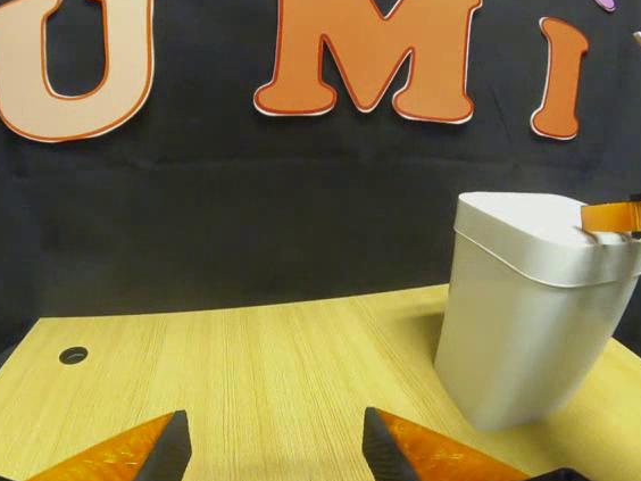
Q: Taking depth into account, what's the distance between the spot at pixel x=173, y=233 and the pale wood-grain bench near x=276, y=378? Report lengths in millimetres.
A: around 288 millimetres
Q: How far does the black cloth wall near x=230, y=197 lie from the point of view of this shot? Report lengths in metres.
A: around 0.511 metres
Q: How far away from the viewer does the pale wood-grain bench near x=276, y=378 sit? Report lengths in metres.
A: around 0.480 metres
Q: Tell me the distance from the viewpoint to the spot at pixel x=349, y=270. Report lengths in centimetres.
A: around 64.0 centimetres
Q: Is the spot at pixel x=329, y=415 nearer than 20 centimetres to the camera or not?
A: nope
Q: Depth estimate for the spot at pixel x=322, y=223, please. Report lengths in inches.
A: around 22.6 inches
